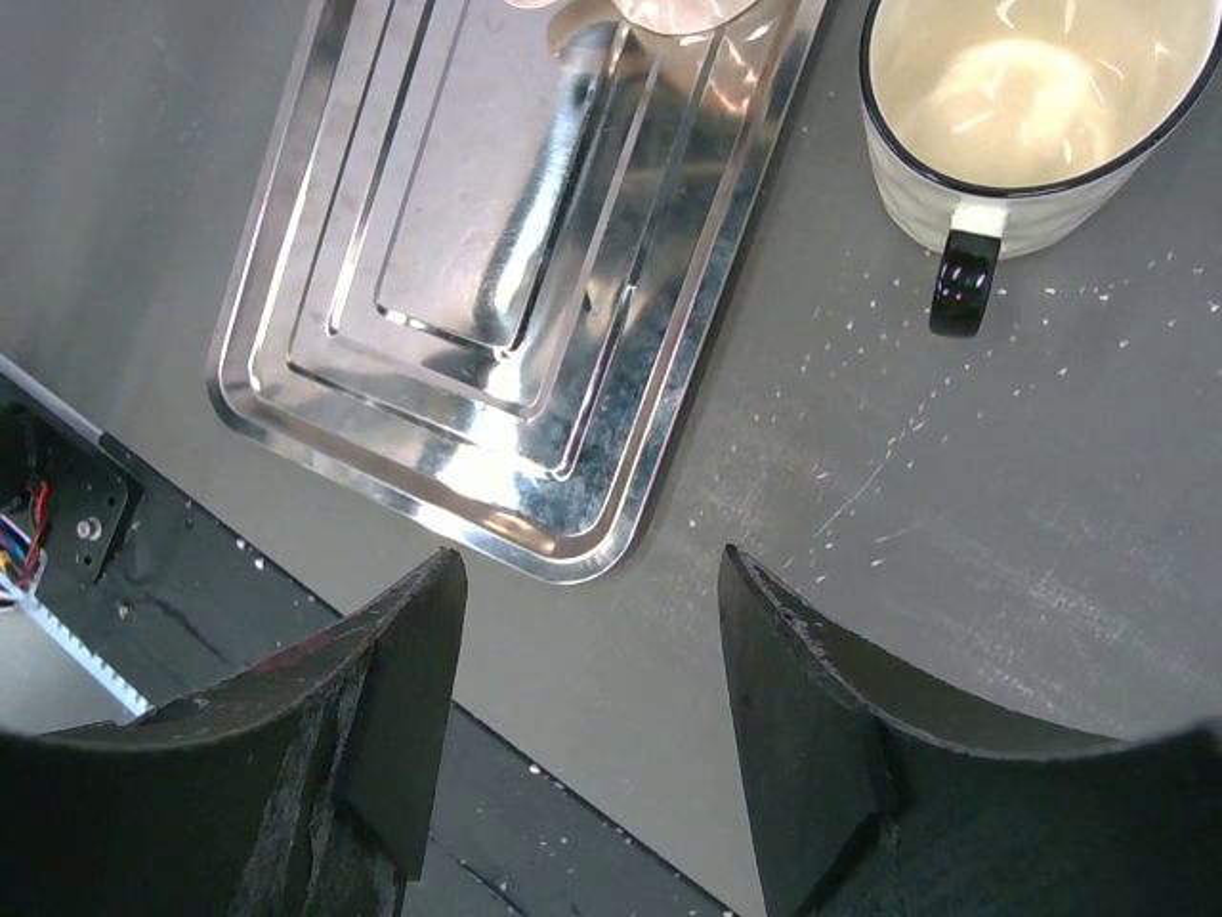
The estimated width of the black handle is 15 millimeters.
From the viewpoint of this photo, the mug at pixel (1016, 109) is 275 millimeters away.
End to end, the black handle spans about 31 millimeters.
In camera coordinates, the black handle has a depth of 214 millimeters.
